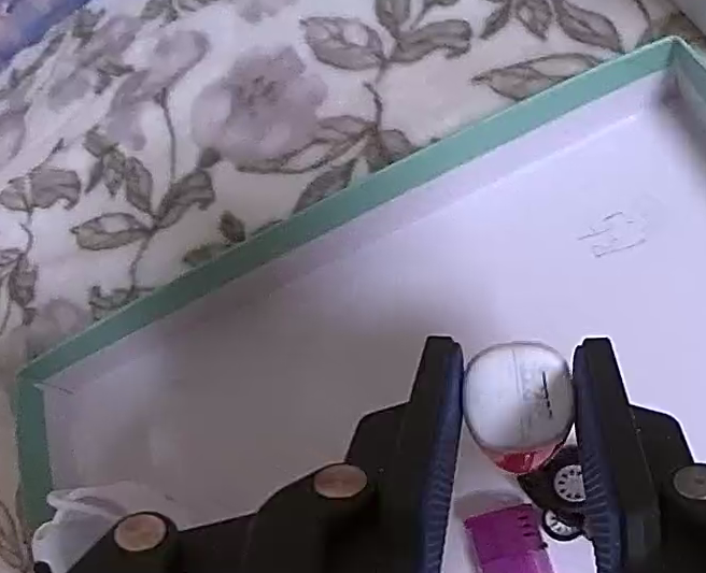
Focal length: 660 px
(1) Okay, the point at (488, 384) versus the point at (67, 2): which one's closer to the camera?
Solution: The point at (488, 384) is nearer the lens.
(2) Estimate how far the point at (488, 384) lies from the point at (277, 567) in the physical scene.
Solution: Looks like 2.1 inches.
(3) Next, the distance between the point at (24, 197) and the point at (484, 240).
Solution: About 10.6 inches apart.
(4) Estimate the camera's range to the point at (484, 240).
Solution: Approximately 8.5 inches.
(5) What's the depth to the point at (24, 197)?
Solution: About 13.5 inches.
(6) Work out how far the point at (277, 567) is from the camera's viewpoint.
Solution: About 2.8 inches.
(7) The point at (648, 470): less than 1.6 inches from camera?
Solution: no
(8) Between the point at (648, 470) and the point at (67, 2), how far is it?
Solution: Looks like 18.3 inches.
